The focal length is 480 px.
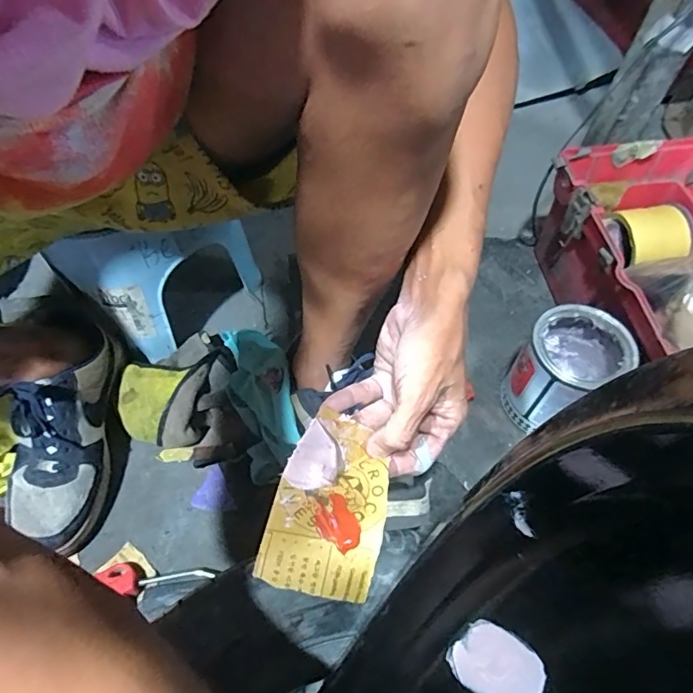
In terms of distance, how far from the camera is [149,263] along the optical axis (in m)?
0.539

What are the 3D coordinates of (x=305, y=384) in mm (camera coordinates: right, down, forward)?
(-41, 39, 487)

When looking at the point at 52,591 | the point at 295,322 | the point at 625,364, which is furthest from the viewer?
the point at 295,322

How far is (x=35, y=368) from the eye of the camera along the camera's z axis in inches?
19.14

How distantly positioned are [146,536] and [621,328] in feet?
1.824

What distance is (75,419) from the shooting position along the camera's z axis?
20.07 inches

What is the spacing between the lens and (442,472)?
0.529 m

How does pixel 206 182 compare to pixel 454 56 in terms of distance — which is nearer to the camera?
pixel 454 56

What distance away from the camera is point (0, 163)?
0.643 feet

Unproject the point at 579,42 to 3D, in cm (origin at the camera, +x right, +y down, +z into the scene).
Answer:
(48.6, -63.3, 100.3)

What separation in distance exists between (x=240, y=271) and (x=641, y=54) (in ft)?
1.956

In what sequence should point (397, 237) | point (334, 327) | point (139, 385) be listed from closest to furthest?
point (397, 237) → point (334, 327) → point (139, 385)

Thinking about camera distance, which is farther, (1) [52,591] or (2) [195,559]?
(2) [195,559]

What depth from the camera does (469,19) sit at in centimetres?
20.2

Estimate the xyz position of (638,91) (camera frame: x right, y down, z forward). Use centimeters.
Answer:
(39.1, -34.2, 64.4)

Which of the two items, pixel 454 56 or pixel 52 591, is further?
pixel 52 591

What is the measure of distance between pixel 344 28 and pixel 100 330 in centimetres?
47.3

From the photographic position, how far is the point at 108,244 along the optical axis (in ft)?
1.649

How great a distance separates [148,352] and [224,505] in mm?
222

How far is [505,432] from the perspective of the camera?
58.6cm

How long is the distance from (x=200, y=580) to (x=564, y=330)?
48.3cm

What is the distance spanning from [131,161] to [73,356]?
346mm

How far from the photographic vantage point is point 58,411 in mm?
501
